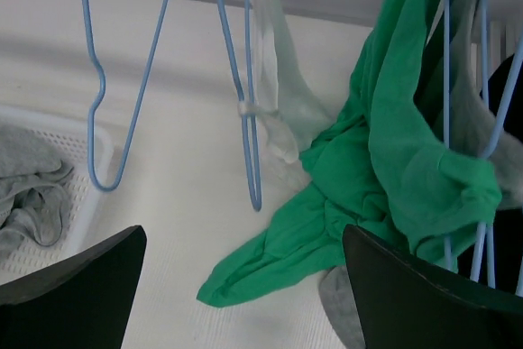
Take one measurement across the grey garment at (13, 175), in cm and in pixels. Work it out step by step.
Real span ≈ 17.9 cm
Opposite edges: (13, 127), (13, 249)
Span in pixels = 249 - 127 = 122 px
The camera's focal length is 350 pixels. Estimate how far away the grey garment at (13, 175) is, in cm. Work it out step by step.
Distance from the camera = focal length · real span / span in pixels = 350 · 17.9 / 122 = 51.4 cm
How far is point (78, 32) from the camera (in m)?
0.670
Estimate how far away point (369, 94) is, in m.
0.447
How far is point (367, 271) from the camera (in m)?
0.121
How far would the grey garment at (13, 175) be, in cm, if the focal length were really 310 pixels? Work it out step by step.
Distance from the camera = focal length · real span / span in pixels = 310 · 17.9 / 122 = 45.5 cm
